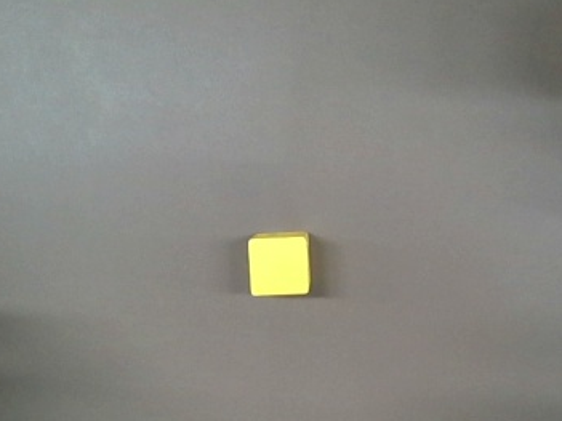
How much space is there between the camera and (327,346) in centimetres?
57.4

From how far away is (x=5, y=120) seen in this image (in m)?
0.599

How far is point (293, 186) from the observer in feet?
1.867

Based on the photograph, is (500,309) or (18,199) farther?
(18,199)

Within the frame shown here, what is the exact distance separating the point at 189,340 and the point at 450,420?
0.260 meters

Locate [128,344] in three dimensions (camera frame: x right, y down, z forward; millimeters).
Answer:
(-148, 131, 598)

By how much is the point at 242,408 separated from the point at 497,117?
14.06 inches

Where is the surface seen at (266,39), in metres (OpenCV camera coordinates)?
(-0.012, -0.149, 0.564)

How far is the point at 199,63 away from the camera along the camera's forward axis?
573mm

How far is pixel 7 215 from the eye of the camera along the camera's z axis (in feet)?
1.983

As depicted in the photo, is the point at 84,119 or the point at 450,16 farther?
the point at 84,119

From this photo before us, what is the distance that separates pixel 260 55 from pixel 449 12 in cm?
16.7

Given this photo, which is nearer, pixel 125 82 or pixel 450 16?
pixel 450 16

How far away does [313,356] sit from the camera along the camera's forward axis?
57.6cm

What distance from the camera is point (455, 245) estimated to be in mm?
554

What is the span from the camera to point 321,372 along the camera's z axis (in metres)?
0.576

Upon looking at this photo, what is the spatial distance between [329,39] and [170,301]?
0.280 meters

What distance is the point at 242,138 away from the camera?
57.2 cm

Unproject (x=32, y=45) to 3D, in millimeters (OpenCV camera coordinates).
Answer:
(-227, -149, 591)

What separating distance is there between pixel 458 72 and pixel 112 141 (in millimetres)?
317

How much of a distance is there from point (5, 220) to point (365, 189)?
1.131 ft
